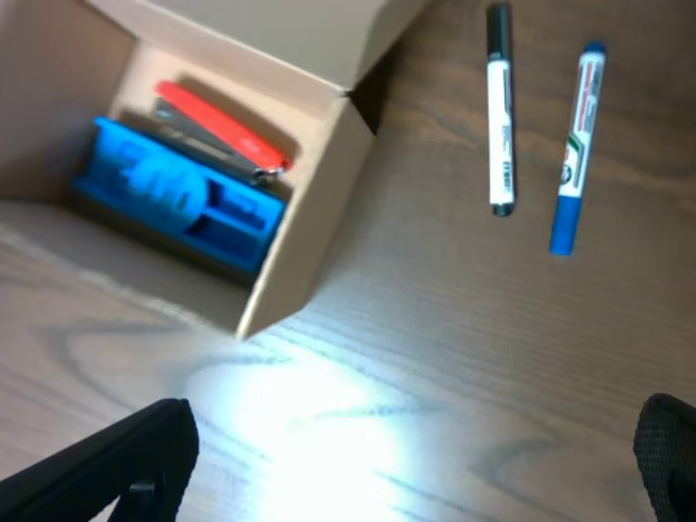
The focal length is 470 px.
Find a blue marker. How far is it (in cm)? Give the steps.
Position in the image: (593, 55)
Endpoints: (560, 254), (595, 42)
Apparent size = sqrt((595 - 560)^2 + (254 - 42)^2) = 215 px
True size: about 13.8 cm
Distance = focal length * true size / apparent size = 470 * 13.8 / 215 = 30.2 cm
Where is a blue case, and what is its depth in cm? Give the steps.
Position in the image: (161, 189)
Endpoints: (159, 233), (193, 161)
Apparent size = sqrt((193 - 159)^2 + (233 - 161)^2) = 80 px
True size: about 5.3 cm
Distance = focal length * true size / apparent size = 470 * 5.3 / 80 = 31.1 cm
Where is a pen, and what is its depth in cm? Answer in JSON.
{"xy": [496, 164], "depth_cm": 30.7}
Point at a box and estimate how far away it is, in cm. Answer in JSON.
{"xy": [64, 60], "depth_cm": 28.7}
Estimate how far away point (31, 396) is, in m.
0.354
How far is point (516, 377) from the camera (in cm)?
32.7
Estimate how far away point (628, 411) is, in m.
0.323
